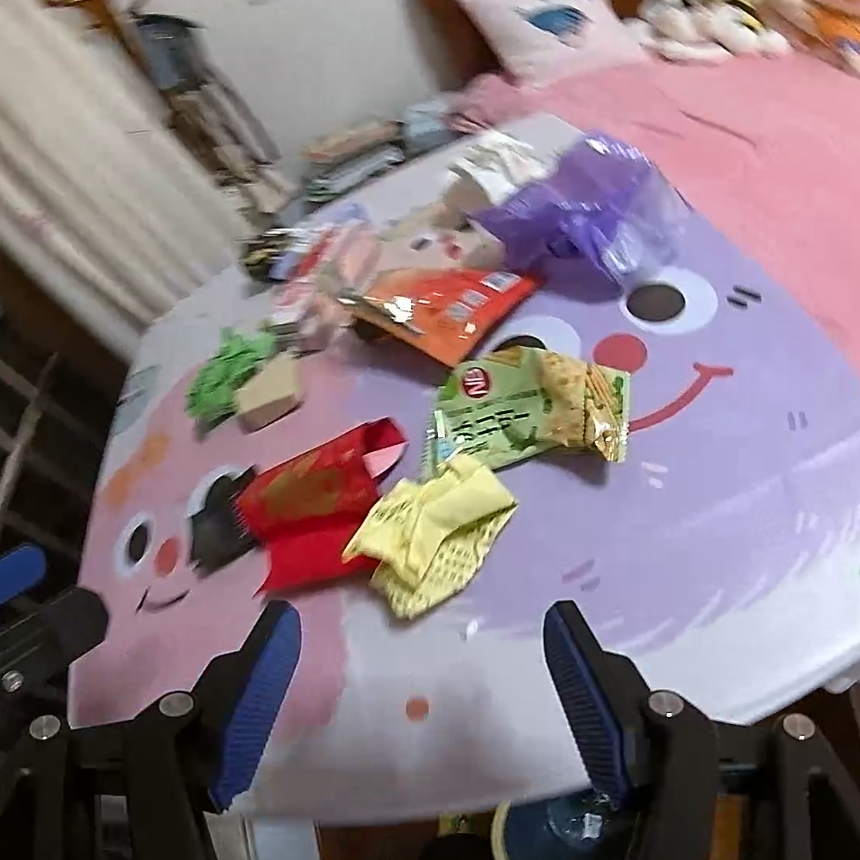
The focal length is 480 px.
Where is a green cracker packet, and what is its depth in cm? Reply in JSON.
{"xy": [516, 403], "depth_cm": 26.0}
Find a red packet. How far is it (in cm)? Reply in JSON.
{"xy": [303, 510], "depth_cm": 27.3}
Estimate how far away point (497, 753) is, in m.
0.19
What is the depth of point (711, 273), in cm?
26.2
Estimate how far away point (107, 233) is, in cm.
57.5
